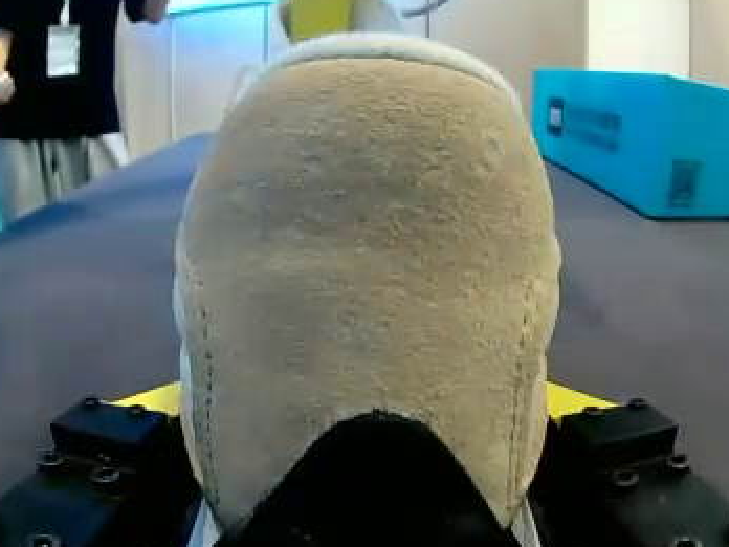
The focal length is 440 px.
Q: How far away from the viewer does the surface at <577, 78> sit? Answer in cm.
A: Roughly 48.2 cm.
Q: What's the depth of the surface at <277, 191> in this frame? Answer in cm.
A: Roughly 7.2 cm.
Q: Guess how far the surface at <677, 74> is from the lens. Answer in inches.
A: Roughly 61.4 in.
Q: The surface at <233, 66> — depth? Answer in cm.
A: Roughly 168.8 cm.
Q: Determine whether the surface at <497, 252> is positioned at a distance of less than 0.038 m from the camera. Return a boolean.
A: False
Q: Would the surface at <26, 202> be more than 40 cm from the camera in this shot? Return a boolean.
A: True
